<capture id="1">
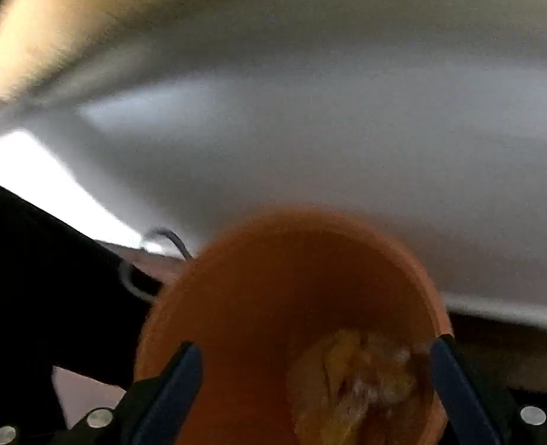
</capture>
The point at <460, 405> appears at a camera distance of 77 mm.
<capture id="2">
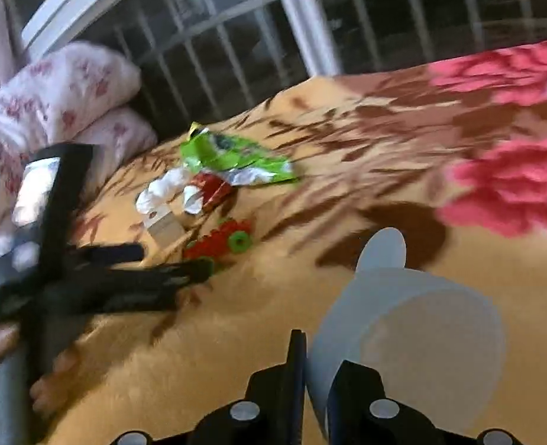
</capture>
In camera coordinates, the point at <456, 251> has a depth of 235 mm.
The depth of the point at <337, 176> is 375 mm.
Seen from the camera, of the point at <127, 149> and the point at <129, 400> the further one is the point at <127, 149>.
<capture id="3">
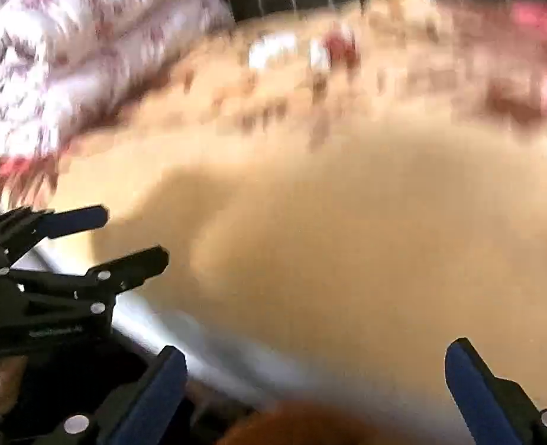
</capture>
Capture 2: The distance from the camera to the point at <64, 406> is 226 mm.
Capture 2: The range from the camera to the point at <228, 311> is 274 mm.
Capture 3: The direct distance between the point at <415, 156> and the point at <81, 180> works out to 333 mm.
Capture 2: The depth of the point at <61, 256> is 185 mm.
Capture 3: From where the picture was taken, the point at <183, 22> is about 651 mm away.
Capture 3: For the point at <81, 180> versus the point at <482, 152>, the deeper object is the point at <81, 180>.
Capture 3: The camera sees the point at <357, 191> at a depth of 227 mm.
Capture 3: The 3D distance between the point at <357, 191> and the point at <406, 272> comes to 71 mm.
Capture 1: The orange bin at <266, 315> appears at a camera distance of 371 mm.
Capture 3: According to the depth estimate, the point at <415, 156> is 250 mm from the camera.
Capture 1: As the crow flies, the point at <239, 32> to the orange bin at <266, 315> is 287 mm.
